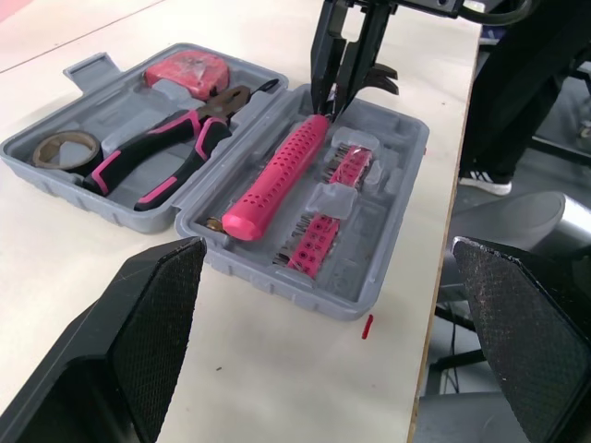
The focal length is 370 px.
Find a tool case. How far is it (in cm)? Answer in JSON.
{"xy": [117, 106], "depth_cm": 28.3}
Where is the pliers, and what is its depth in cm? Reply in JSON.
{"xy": [357, 73], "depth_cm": 22.8}
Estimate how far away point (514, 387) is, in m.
0.074
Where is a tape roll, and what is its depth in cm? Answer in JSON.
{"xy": [50, 147], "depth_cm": 24.5}
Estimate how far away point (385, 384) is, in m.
0.181
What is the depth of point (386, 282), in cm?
22.1
